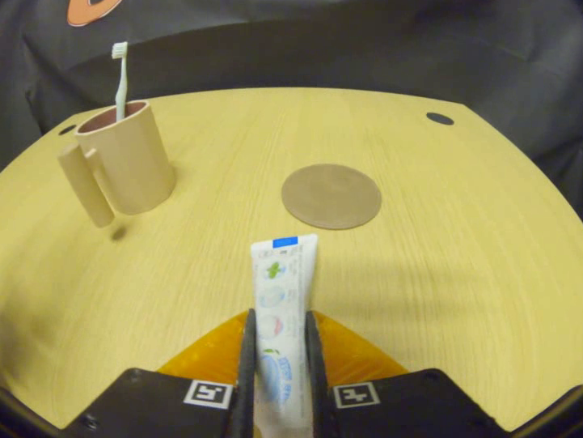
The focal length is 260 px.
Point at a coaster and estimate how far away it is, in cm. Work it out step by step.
Position in the image: (331, 196)
Opposite edges: (280, 193), (381, 199)
Apparent span = √((381 − 280)² + (199 − 193)²) = 101 px
Actual span ≈ 9.4 cm
Distance from the camera = focal length × actual span / apparent span = 260 × 9.4 / 101 = 24.2 cm
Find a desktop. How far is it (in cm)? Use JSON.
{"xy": [462, 255], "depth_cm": 17.3}
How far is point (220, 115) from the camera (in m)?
0.407
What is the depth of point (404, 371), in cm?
7.2
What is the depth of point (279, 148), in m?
0.305
